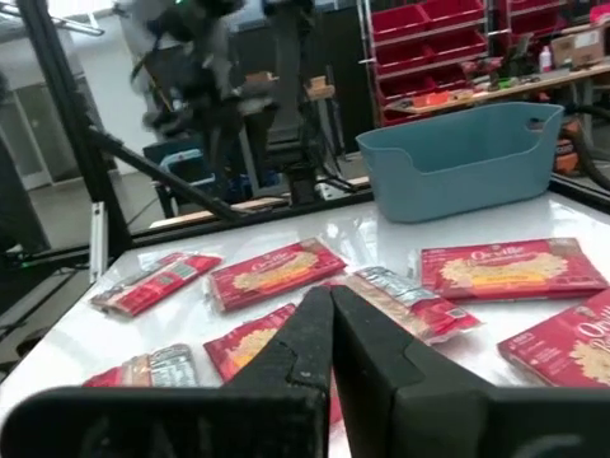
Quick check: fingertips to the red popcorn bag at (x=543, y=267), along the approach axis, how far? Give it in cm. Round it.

It's 26 cm.

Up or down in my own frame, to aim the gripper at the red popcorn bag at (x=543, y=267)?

It's down in the gripper's frame.

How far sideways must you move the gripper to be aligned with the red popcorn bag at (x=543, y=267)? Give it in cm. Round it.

About 24 cm to the right, I think.

